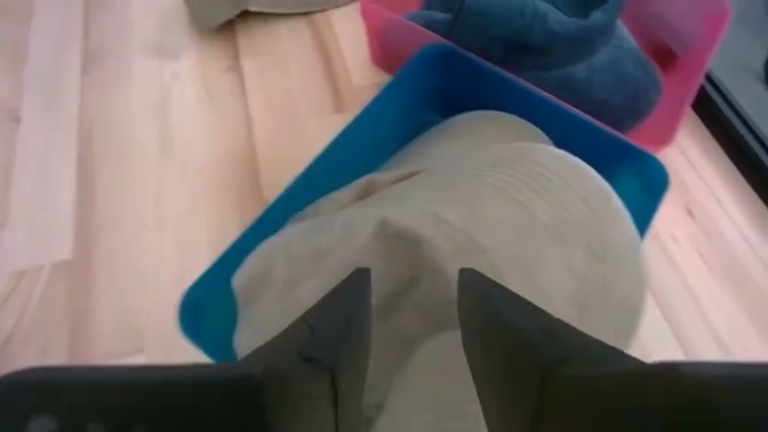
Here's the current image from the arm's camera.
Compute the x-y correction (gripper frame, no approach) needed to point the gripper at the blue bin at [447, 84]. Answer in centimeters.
Right 3.9 centimeters, then up 4.7 centimeters

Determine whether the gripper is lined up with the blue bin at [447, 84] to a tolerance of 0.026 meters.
No

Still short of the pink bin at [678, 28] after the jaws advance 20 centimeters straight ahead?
Yes

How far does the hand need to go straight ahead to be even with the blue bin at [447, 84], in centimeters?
Around 22.1 centimeters

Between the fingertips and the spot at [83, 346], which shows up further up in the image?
The fingertips

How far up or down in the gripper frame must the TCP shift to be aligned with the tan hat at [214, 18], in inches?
Up 4.1 inches

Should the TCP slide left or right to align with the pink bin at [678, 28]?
Right

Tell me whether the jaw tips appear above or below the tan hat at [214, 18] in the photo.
Below

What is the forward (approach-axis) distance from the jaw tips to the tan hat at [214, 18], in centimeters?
Around 30.0 centimeters

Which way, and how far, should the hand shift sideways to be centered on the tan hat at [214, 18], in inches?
Left 6.5 inches

